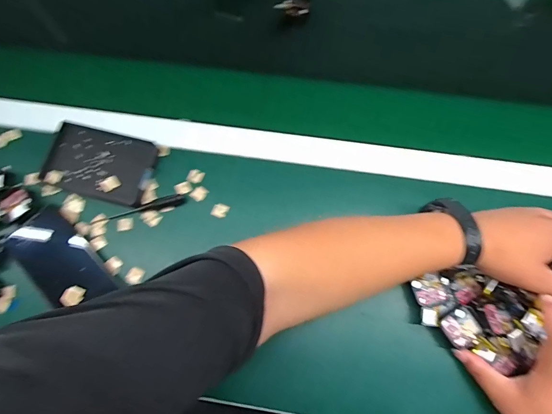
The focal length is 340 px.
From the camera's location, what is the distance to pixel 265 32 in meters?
0.880

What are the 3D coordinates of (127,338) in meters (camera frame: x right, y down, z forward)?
(-0.091, 0.080, 0.205)

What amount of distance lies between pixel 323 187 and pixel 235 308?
35.8 centimetres

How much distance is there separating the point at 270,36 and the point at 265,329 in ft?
2.732

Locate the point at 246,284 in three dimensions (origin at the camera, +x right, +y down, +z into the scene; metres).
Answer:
(-0.023, 0.060, 0.261)

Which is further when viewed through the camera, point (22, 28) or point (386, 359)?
point (22, 28)

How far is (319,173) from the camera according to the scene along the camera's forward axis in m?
0.562

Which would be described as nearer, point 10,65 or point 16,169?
point 16,169

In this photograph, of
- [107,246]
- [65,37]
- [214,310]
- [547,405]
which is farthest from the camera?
[65,37]

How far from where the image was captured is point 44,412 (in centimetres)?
16.7

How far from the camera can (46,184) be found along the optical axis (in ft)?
1.464

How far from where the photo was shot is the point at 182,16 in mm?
773

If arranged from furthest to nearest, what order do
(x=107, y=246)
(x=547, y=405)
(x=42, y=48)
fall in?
(x=42, y=48) → (x=107, y=246) → (x=547, y=405)

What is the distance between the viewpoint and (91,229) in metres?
0.433

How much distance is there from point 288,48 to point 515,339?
2.777 ft

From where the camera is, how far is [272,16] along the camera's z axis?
0.857 metres

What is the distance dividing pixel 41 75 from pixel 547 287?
51.30 inches

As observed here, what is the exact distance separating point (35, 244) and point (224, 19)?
656 mm

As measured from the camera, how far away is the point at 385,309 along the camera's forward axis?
0.445 m

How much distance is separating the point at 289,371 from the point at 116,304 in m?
0.308

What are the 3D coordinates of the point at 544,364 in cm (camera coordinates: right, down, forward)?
(27.0, 15.9, 34.4)

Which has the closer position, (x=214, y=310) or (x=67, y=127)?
(x=214, y=310)

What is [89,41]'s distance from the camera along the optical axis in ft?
4.092
